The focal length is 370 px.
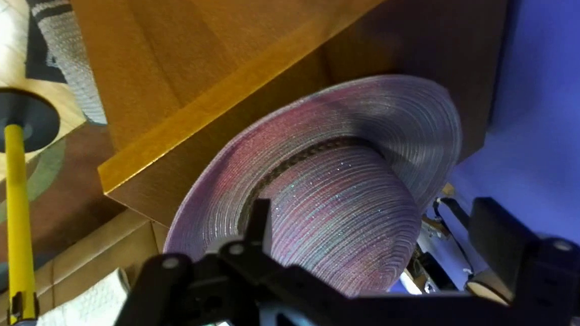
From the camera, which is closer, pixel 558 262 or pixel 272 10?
pixel 558 262

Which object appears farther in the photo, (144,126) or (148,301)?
(144,126)

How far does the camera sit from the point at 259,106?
0.959 feet

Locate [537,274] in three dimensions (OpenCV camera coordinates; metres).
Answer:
(0.063, 0.028, 0.092)

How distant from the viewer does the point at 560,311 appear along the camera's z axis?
0.078 m

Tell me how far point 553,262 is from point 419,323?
50 mm

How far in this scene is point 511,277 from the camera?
0.418ft

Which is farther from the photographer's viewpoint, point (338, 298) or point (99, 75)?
point (99, 75)

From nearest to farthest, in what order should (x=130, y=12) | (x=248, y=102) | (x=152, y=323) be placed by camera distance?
(x=152, y=323) < (x=248, y=102) < (x=130, y=12)

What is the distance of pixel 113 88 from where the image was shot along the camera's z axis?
362 millimetres

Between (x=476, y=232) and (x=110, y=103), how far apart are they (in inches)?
12.91

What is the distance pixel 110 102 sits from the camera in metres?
0.352

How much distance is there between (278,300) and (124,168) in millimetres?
252

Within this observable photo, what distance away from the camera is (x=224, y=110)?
287 mm

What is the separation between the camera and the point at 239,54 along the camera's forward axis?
0.315 metres

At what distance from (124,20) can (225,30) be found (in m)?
0.148

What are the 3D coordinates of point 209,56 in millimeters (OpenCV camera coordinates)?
(-71, -94, 330)

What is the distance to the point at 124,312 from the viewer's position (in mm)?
89

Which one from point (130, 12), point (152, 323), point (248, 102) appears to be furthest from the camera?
point (130, 12)

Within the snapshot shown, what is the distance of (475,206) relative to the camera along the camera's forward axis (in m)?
0.154

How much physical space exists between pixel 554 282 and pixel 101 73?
1.337 feet

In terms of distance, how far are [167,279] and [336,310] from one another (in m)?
0.047

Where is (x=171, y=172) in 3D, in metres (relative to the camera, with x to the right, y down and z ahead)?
(-0.096, 0.008, 0.304)
